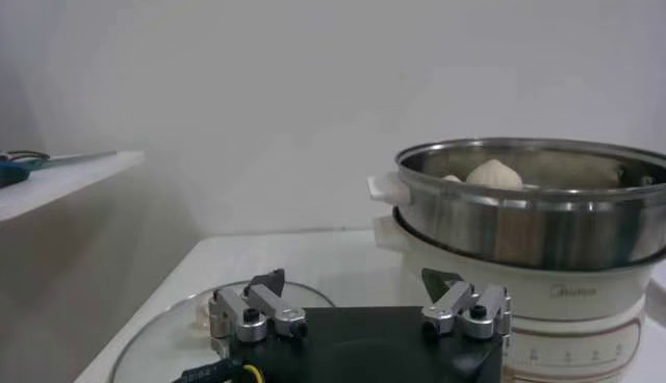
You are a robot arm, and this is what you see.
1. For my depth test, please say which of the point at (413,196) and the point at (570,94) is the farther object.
That would be the point at (570,94).
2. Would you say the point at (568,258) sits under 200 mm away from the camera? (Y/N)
N
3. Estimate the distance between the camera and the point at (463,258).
That's 326 mm.
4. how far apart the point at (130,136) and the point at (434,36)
Around 647 mm, point to point.
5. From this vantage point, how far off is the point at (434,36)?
651 mm or so.
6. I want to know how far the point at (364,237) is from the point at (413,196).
Around 369 mm.
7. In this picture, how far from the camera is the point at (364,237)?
The depth is 731 mm.
